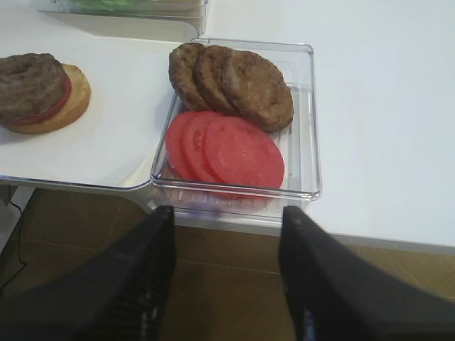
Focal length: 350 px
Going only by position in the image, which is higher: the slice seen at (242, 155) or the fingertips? The slice seen at (242, 155)
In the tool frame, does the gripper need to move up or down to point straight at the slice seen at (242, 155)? Down
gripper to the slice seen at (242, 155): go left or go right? right
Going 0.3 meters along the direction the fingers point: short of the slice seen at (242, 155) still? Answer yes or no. No
